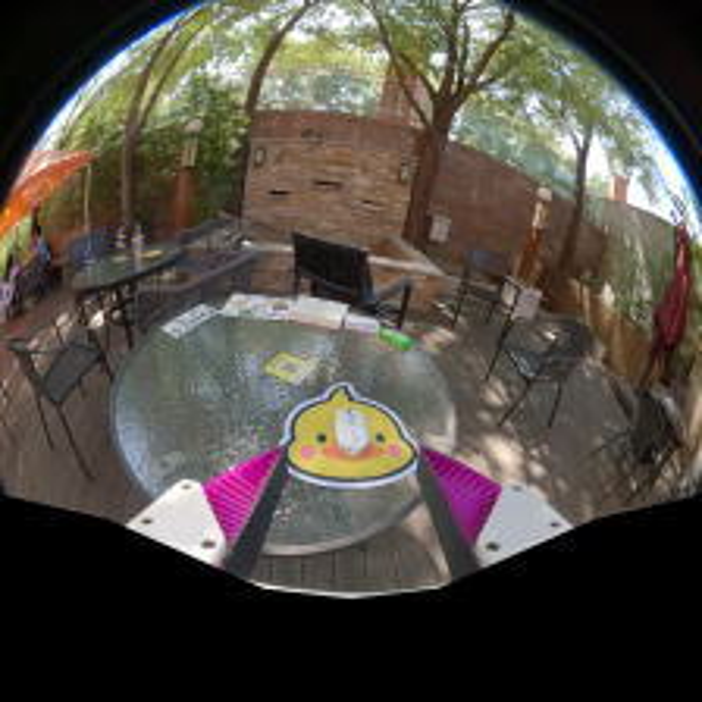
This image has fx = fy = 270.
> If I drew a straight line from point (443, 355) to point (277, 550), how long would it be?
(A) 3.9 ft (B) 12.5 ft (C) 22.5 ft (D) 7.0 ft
D
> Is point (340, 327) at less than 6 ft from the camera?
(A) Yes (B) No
A
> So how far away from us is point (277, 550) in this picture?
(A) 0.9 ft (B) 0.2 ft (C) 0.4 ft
A
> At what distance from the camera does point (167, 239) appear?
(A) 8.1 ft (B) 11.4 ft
B
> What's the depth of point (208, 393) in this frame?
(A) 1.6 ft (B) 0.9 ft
A
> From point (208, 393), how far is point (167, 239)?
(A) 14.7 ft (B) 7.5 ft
A
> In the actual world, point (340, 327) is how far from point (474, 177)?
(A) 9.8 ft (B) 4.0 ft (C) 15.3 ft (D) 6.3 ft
C
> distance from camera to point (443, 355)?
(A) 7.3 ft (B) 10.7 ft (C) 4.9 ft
A
